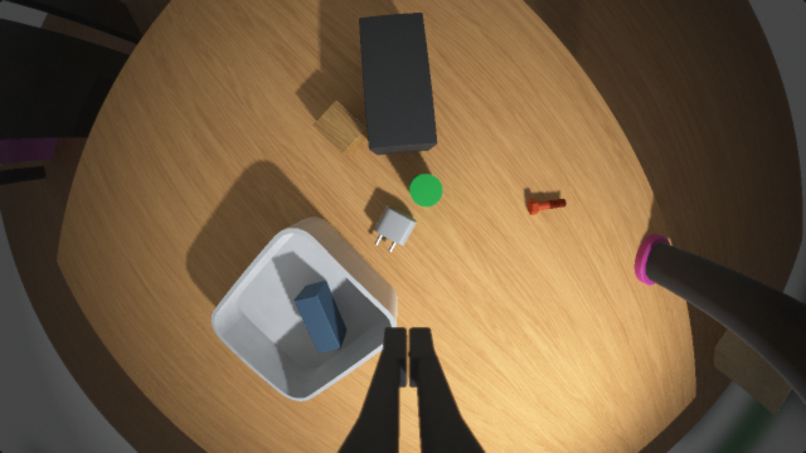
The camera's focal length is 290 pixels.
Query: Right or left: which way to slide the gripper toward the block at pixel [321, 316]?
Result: left
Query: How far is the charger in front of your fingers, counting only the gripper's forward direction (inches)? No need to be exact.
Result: 9 inches
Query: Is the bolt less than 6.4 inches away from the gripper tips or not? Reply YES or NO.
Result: NO
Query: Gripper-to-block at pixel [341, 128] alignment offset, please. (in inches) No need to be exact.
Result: left 3 inches and up 5 inches
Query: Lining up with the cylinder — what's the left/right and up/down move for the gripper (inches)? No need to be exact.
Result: right 1 inch and up 2 inches
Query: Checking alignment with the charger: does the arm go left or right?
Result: left
